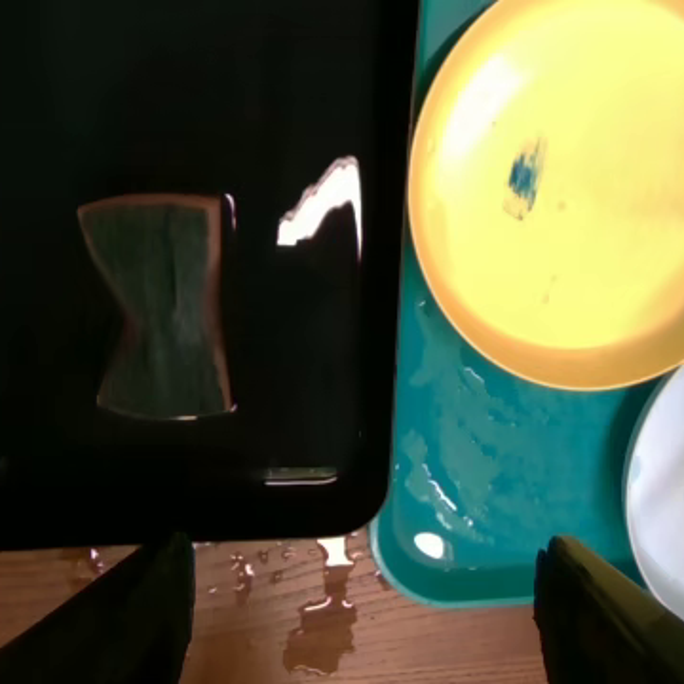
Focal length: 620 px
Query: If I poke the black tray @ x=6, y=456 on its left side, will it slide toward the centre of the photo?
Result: yes
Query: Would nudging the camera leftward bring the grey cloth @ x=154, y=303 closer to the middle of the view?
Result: yes
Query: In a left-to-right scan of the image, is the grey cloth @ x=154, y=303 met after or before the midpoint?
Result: before
